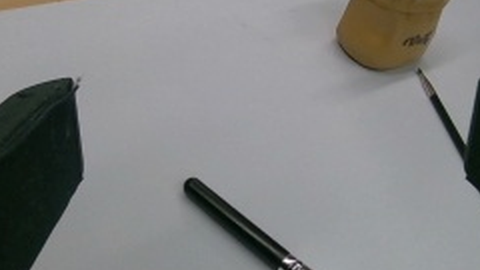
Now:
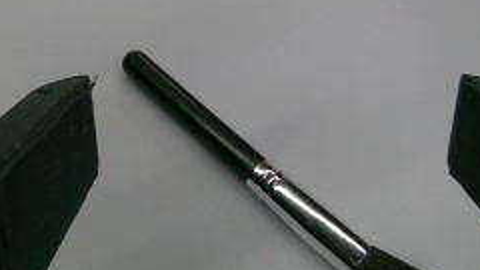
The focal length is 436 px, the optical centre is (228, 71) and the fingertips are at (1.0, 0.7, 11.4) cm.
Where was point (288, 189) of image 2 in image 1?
out of view
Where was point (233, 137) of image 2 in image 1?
[267, 238]
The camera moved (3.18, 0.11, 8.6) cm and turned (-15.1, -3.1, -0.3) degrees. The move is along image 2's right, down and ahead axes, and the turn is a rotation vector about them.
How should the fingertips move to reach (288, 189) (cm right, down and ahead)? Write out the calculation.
Same point in image 1: out of view, so can't triangulate
Depth by eye ≈ 15.4 cm
Right of the camera = (x - centre x) * depth / focal length = (288 - 228) * 15.4 / 436 = 2.1 cm
Down from the camera = (y - centre y) * depth / focal length = (189 - 71) * 15.4 / 436 = 4.2 cm
From the fingertips = (right, down, depth) - fingertips = (2.1, 4.2, 15.4) - (1.0, 0.7, 11.4) = (1.1, 3.5, 4.0) cm
Between the fingers? no
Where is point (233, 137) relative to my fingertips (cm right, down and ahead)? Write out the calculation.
Same point in image 1: (267, 238)
Lens distortion: small
With the camera's turn undone = (267, 238) rotated by (15.1, 3.1, 0.3) degrees = (287, 117)
Parallax in x = 287 - 233 = 54 px
Pixels from centre = 287 - 228 = 59 px
Depth = (focal length * move right - pixels from centre * move ahead) / parallax = (436 * 3.18 - 59 * 8.6) / 54 = (1386.48 - 507.4) / 54 = 879.08 / 54 = 16.3 cm
Right of the camera = (x - centre x) * depth / focal length = (233 - 228) * 16.3 / 436 = 0.2 cm
Down from the camera = (y - centre y) * depth / focal length = (137 - 71) * 16.3 / 436 = 2.5 cm
From the fingertips = (right, down, depth) - fingertips = (0.2, 2.5, 16.3) - (1.0, 0.7, 11.4) = (-0.8, 1.8, 4.9) cm
Between the fingers? no
